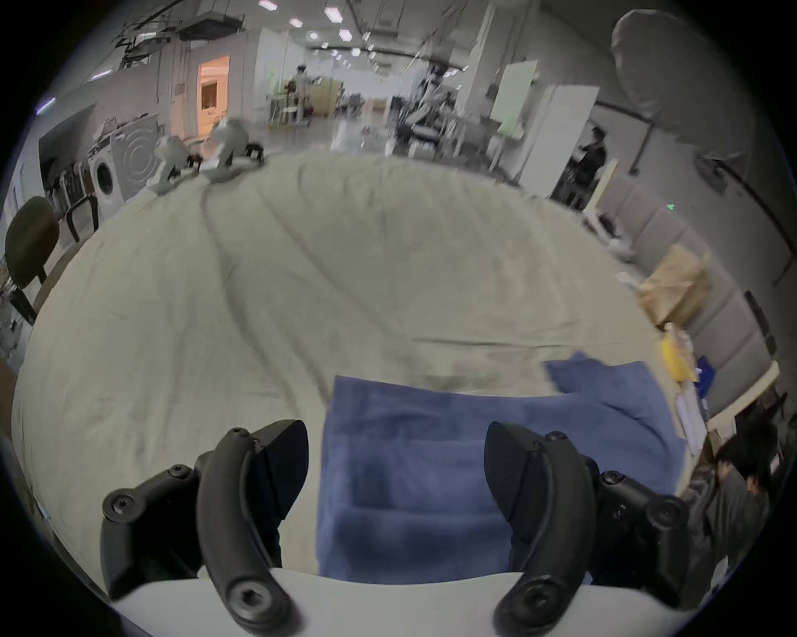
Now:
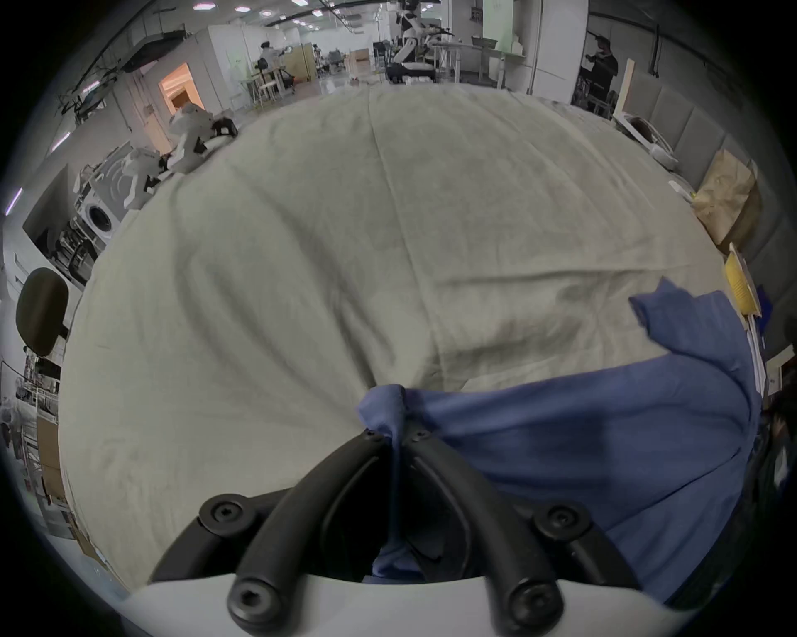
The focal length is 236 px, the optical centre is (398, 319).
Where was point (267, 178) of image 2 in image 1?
[298, 227]
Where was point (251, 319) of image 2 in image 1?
[292, 336]
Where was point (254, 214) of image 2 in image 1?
[290, 257]
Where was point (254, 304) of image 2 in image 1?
[294, 326]
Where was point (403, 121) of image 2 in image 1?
[407, 205]
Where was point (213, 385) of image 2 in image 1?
[256, 374]
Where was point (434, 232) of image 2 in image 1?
[417, 305]
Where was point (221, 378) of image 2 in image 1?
[264, 371]
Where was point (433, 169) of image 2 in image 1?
[423, 258]
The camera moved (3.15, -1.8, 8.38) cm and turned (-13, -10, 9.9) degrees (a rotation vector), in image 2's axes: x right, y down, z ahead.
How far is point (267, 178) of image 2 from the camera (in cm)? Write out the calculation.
In image 1: (298, 227)
Lens distortion: too large to triangulate
Depth ≈ 21.5 cm
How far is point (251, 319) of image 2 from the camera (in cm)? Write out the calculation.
In image 1: (292, 336)
Lens distortion: too large to triangulate
Depth ≈ 12.8 cm
